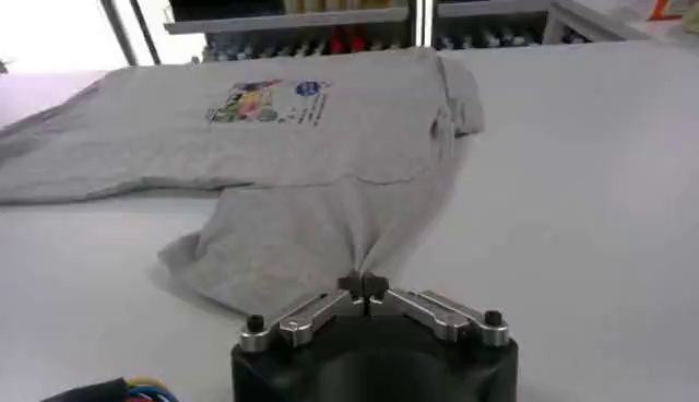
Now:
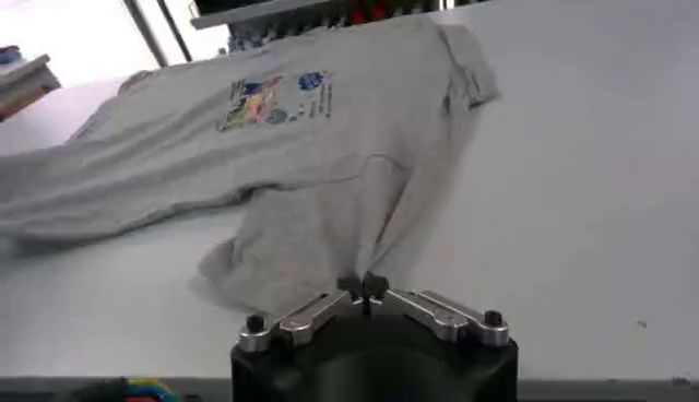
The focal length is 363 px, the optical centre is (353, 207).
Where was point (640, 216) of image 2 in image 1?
[567, 340]
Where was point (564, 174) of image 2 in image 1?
[494, 276]
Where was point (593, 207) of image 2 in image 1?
[520, 321]
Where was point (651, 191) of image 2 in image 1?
[580, 310]
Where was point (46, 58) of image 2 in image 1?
out of view
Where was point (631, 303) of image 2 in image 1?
out of view
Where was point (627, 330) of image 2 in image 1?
out of view
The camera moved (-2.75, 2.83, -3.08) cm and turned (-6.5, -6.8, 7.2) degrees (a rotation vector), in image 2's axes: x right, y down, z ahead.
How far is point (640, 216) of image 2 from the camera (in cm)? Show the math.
Same point in image 1: (567, 340)
Lens distortion: small
Corrected for the turn = (567, 340) rotated by (6.5, 6.8, -7.2) degrees = (635, 272)
Disparity in y = 272 - 216 = 56 px
Pixels from centre = 272 - 207 = 65 px
Depth = (focal length * move down - pixels from centre * move ahead) / disparity = (363 * 2.83 - 65 * (-3.08)) / 56 = (1027.29 - (-200.2)) / 56 = 1227.49 / 56 = 21.9 cm
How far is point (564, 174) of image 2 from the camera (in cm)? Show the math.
Same point in image 1: (494, 276)
Lens distortion: small
Corrected for the turn = (494, 276) rotated by (6.5, 6.8, -7.2) degrees = (549, 215)
Disparity in y = 215 - 174 = 41 px
Pixels from centre = 215 - 207 = 8 px
Depth = (focal length * move down - pixels from centre * move ahead) / disparity = (363 * 2.83 - 8 * (-3.08)) / 41 = (1027.29 - (-24.64)) / 41 = 1051.93 / 41 = 25.7 cm
